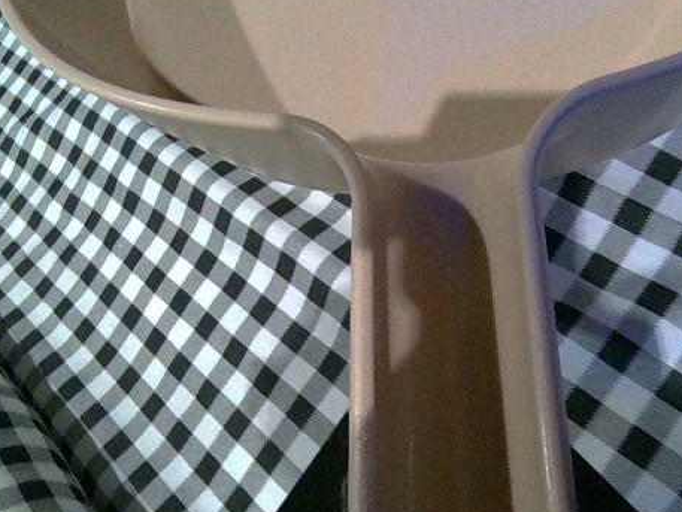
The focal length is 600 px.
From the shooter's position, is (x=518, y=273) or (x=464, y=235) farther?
(x=464, y=235)

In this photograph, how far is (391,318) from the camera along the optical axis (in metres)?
0.095

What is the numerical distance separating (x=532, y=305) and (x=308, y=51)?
13.9 cm

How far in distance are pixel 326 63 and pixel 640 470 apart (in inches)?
6.02

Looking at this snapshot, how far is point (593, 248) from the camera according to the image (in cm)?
18.4

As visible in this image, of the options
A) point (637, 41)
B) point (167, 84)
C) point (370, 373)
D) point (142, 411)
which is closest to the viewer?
point (370, 373)

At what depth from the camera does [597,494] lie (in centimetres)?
7.5

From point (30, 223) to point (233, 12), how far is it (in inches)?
7.28

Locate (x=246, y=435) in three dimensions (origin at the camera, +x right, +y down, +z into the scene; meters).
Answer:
(-0.034, 0.066, 0.218)

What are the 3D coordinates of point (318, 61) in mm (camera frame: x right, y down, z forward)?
(-7, -60, 192)

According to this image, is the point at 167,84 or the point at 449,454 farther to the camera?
the point at 167,84

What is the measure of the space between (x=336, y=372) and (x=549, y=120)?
139 millimetres

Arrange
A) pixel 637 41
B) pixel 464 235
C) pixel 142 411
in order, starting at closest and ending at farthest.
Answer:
pixel 464 235
pixel 637 41
pixel 142 411

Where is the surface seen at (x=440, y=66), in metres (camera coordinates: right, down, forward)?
(0.030, -0.056, 0.179)

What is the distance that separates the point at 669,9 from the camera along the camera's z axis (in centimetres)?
16.0

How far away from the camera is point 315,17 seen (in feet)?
0.645

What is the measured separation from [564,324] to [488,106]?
0.229ft

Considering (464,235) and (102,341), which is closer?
(464,235)

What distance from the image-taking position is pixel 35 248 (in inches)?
12.35

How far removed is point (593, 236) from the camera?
185 mm

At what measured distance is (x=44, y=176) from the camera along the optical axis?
13.07 inches

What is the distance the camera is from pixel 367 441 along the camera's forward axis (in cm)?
7.6

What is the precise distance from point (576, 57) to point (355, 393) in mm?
131
